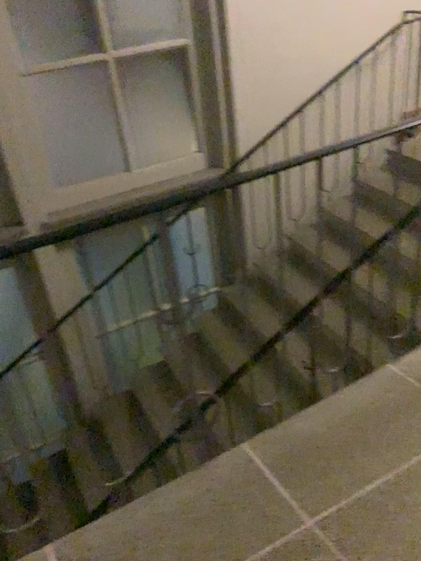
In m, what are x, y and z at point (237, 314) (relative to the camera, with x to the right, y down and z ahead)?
(0.21, 0.27, 4.15)

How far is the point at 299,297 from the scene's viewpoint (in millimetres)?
3956

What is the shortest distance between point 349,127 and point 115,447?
3.27 m

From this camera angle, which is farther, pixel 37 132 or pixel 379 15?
pixel 379 15

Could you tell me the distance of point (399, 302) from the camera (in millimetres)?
3334

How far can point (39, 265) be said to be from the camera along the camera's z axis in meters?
4.05

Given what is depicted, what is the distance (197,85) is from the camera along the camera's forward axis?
410cm

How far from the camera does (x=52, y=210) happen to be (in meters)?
3.93

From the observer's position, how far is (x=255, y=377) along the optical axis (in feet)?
8.88

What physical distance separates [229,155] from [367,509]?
3207mm

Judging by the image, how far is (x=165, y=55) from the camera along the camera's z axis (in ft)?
13.0

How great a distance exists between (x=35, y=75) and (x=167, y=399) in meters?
2.49

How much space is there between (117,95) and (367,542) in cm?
340

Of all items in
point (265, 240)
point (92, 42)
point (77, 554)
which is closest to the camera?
point (77, 554)

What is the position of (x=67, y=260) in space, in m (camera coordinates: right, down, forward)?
(-1.12, -0.16, 4.17)

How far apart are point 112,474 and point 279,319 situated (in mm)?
1635

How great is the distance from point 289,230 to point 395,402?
2.69 metres

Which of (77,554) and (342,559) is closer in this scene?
(342,559)

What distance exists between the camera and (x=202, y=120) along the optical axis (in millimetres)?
4213

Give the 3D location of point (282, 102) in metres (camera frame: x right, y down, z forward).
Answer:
(0.58, -1.44, 4.34)

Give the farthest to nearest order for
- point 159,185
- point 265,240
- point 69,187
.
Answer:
1. point 265,240
2. point 159,185
3. point 69,187

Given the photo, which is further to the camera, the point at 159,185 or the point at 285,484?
the point at 159,185

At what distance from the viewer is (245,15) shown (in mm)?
3869
